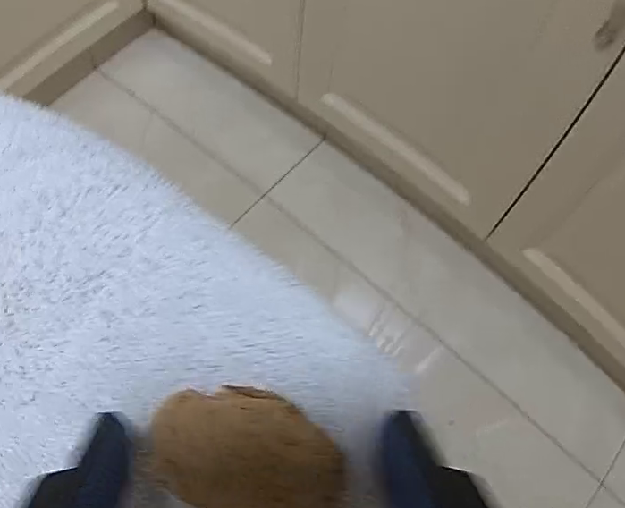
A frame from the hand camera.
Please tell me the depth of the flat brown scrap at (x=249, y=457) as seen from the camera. 3.9 in.
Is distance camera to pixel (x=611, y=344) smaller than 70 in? Yes.
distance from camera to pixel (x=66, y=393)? 4.5 in.
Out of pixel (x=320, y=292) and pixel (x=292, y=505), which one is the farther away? Pixel (x=320, y=292).
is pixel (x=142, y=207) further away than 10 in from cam No.
